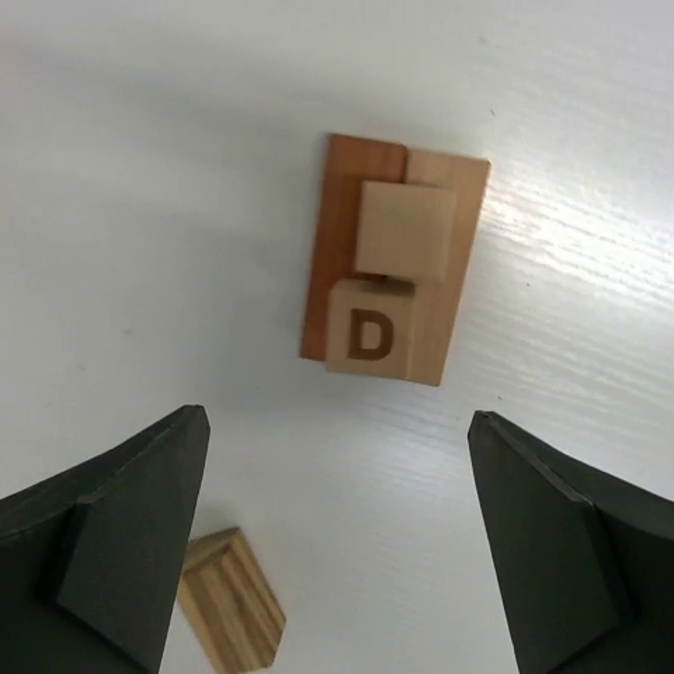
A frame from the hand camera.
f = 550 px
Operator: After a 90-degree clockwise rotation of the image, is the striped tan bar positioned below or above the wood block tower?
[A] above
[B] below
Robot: A
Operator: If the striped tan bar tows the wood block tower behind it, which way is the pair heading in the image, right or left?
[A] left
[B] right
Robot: A
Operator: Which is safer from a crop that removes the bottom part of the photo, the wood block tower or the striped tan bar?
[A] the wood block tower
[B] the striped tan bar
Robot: A
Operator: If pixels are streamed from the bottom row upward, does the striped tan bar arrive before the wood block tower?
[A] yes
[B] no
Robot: A
